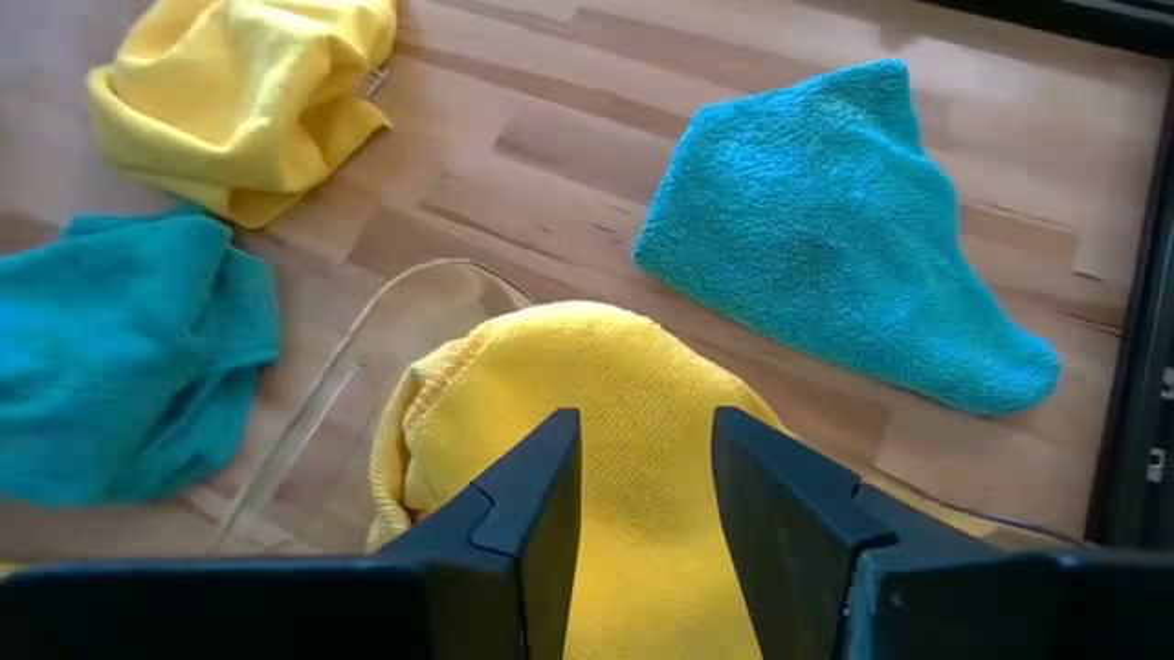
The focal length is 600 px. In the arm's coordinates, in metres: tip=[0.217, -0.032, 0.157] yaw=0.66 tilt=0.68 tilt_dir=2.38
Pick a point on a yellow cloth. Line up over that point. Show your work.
Yellow cloth: pixel (606, 420)
Where the gripper would land: (662, 467)
Gap right in the picture ≈ -0.016 m
Gap up in the picture ≈ 0.012 m
Picture right, in the arm's axes = (cos(yaw), sin(yaw)) = (cos(0.66), sin(0.66)) = (0.790, 0.613)
Picture up, in the arm's axes = (-sin(yaw), cos(yaw)) = (-0.613, 0.790)
Move = gap right × picture right + gap up × picture up = -0.016 × (0.790, 0.613) + 0.012 × (-0.613, 0.790) = (-0.020, 0.000) m
Target = tip + move = (0.217, -0.032) + (-0.020, 0.000) = (0.197, -0.032) m
Length of the move = √((-0.020)² + 0.000²) = 0.02000 m
Lined up to begin with (within 0.02 m)? 0.02000 ≥ 0.02, so no
